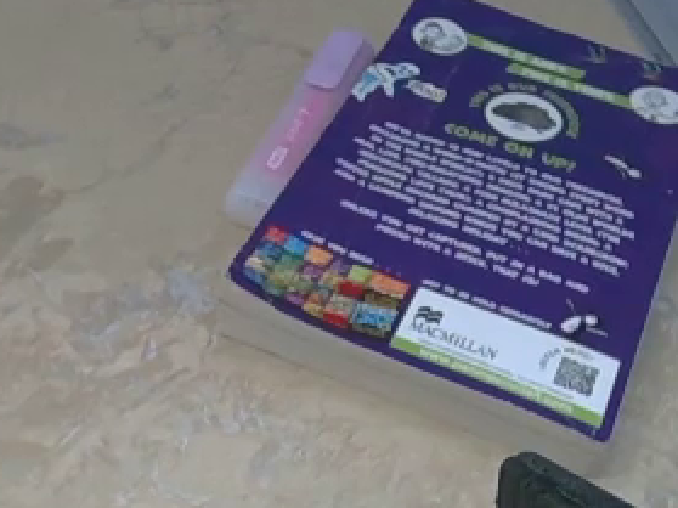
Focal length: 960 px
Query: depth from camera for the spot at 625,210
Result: 36.2 centimeters.
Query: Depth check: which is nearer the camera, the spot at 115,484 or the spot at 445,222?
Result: The spot at 115,484.
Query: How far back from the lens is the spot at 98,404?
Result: 30.3 centimeters.
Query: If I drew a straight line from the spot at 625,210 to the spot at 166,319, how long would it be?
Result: 16.9 centimeters.
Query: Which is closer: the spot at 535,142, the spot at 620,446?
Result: The spot at 620,446.
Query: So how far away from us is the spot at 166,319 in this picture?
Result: 33.1 centimeters.
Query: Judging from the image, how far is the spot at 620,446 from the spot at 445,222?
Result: 9.6 centimeters.
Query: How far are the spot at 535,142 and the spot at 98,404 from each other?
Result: 19.3 centimeters.
